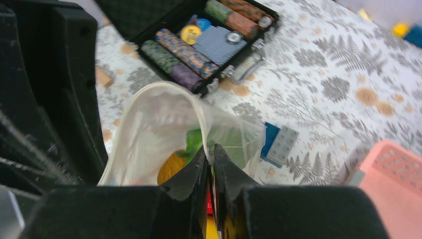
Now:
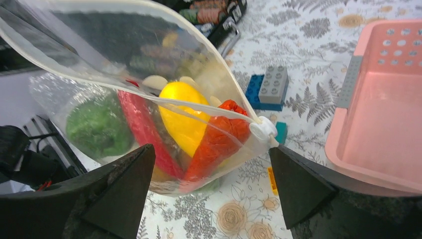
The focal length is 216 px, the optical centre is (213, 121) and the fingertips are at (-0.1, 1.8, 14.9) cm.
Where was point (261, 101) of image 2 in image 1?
[267, 157]
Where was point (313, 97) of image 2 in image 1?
[309, 166]
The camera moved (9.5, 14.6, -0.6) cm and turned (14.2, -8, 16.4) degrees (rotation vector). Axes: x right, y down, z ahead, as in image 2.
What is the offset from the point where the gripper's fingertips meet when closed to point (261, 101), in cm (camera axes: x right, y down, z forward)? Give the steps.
In image 1: (267, 157)
Lens distortion: small
Corrected for the turn = (267, 157) rotated by (-14.2, 8, -16.4) degrees = (323, 194)
Disparity in y = 194 − 101 = 93 px
Pixels from centre = 194 − 121 = 73 px
Depth = (focal length × move down − pixels from centre × move ahead) / disparity = (216 × 14.6 − 73 × (-0.6)) / 93 = (3153.6 − (-43.8)) / 93 = 3197.4 / 93 = 34.4 cm
Right of the camera = (x − centre x) × depth / focal length = (261 − 213) × 34.4 / 216 = 7.6 cm
Down from the camera = (y − centre y) × depth / focal length = (101 − 121) × 34.4 / 216 = -3.2 cm
From the fingertips = (right, down, depth) − fingertips = (7.6, -3.2, 34.4) − (-0.1, 1.8, 14.9) = (7.7, -5.0, 19.5) cm
Between the fingers? no
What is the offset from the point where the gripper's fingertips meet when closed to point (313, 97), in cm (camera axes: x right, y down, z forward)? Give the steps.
In image 1: (309, 166)
Lens distortion: small
Corrected for the turn = (309, 166) rotated by (-14.2, 8, -16.4) degrees = (375, 192)
Disparity in y = 192 − 97 = 95 px
Pixels from centre = 192 − 121 = 71 px
Depth = (focal length × move down − pixels from centre × move ahead) / disparity = (216 × 14.6 − 71 × (-0.6)) / 95 = (3153.6 − (-42.6)) / 95 = 3196.2 / 95 = 33.6 cm
Right of the camera ≈ 15.7 cm
Down from the camera ≈ -3.8 cm
From the fingertips = (right, down, depth) − fingertips = (15.7, -3.8, 33.6) − (-0.1, 1.8, 14.9) = (15.8, -5.6, 18.7) cm
Between the fingers? no
